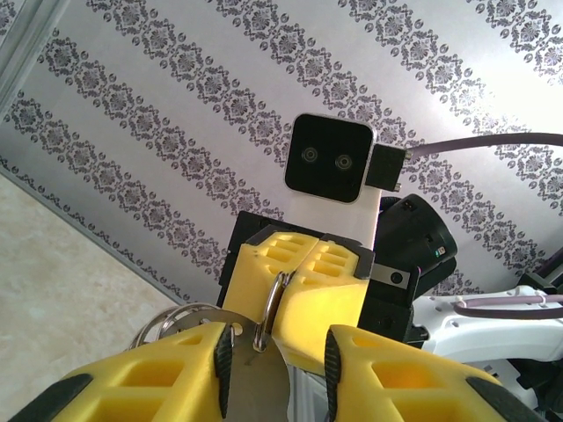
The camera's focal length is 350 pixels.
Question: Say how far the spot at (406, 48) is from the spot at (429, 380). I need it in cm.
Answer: 63.3 centimetres

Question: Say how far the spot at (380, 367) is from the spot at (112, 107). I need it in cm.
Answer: 68.4 centimetres

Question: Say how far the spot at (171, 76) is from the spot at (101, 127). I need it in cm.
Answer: 16.6 centimetres

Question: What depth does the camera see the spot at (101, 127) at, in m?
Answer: 0.641 metres

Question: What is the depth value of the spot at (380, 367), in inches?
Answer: 2.8 inches

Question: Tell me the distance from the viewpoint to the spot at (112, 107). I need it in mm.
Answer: 631 millimetres

